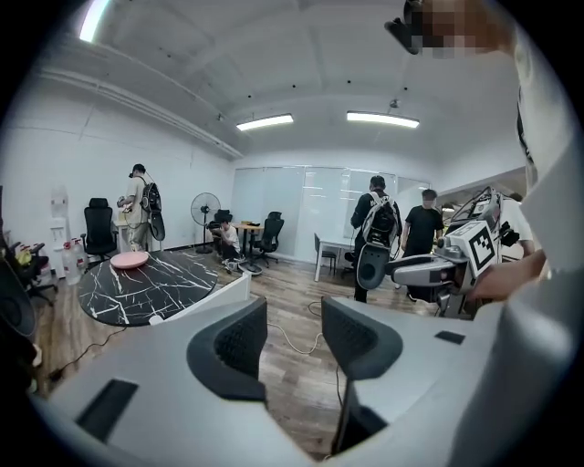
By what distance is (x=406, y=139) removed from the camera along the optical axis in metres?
2.359

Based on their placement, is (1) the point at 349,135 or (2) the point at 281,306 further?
(1) the point at 349,135

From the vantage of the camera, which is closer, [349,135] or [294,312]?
[294,312]

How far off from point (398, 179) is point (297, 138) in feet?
8.634

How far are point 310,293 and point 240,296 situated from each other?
163.9 cm

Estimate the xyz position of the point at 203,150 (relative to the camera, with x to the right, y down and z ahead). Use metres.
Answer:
(-2.237, -2.061, 2.788)

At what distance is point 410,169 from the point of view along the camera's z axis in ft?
8.031

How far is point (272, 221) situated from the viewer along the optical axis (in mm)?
2561

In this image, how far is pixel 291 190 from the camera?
10.710ft

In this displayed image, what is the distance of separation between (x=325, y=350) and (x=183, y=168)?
3.956 meters

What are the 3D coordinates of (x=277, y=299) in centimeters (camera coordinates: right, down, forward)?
(-20.1, 86.3, 165.7)

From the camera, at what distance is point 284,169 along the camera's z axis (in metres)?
3.278

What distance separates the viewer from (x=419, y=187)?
2.430 m

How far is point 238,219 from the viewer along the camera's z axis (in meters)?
3.805

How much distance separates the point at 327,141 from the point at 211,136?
2656 millimetres

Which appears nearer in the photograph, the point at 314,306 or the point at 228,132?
the point at 314,306

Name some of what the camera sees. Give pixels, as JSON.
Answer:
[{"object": "table", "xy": [146, 282]}]

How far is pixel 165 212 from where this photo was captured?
2271 millimetres
